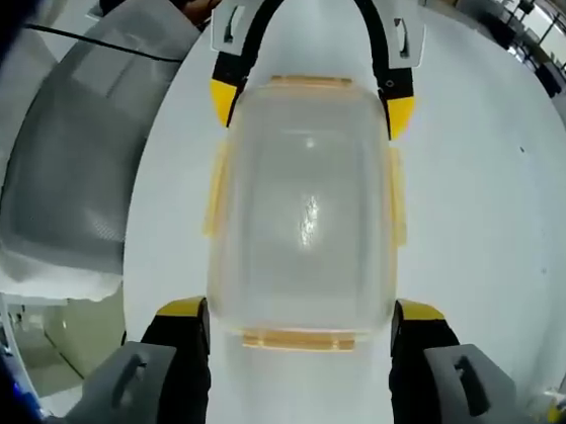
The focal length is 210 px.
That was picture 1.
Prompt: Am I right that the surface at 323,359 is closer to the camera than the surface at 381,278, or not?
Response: Nope

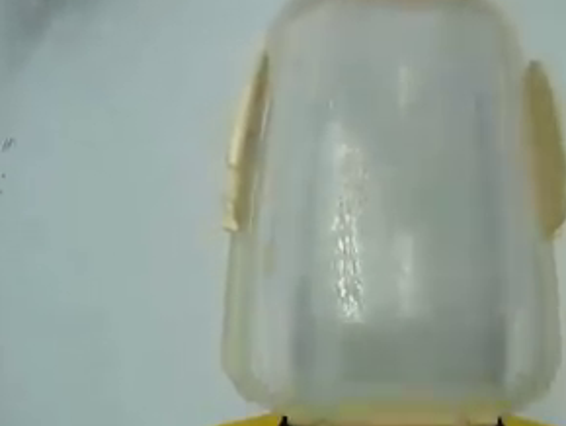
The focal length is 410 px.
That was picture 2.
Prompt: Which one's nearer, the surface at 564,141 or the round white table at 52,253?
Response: The surface at 564,141

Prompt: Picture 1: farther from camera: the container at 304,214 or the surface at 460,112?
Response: The surface at 460,112

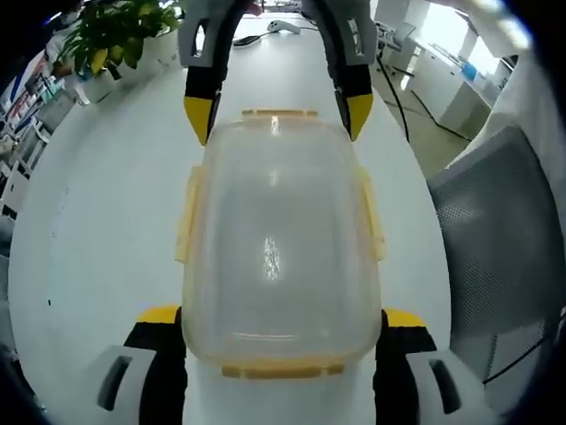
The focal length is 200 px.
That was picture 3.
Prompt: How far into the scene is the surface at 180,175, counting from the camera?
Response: 204mm

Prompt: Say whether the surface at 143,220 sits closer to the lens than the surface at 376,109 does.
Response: Yep

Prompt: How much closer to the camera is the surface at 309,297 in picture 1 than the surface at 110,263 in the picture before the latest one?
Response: 160mm

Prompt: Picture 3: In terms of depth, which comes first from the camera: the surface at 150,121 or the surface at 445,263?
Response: The surface at 445,263

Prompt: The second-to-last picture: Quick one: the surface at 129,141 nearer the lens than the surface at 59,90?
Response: Yep

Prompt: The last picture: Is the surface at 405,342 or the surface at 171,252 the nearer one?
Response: The surface at 405,342

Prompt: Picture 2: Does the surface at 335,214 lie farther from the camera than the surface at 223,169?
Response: Nope

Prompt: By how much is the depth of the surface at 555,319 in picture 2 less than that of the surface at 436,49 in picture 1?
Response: 58mm

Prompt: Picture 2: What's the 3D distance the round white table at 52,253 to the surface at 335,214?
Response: 245mm

